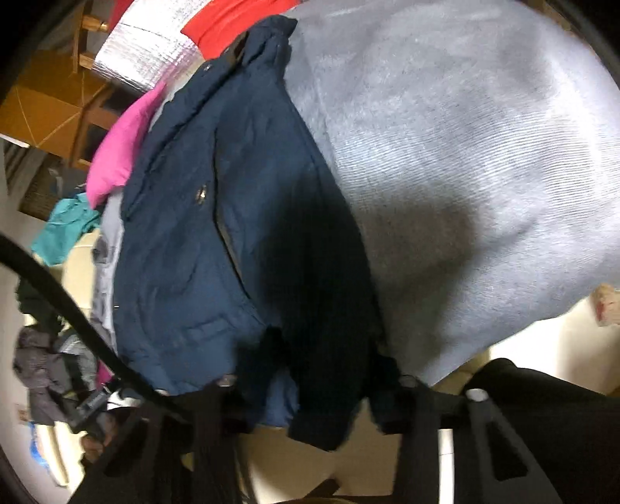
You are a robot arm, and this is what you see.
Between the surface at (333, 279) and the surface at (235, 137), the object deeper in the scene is the surface at (235, 137).
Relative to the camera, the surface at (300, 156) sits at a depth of 0.105 meters.
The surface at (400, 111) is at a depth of 0.079 meters.
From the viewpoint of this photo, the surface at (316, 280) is 0.100 meters away.
